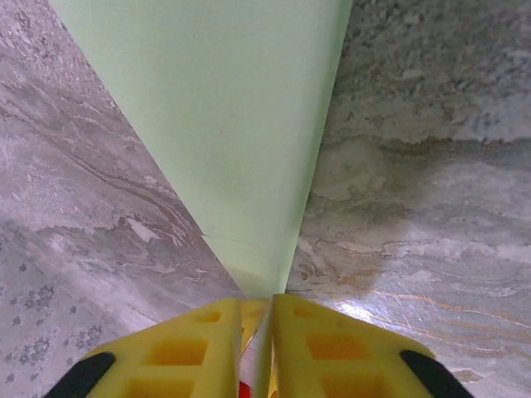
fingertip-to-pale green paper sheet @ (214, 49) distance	65 mm
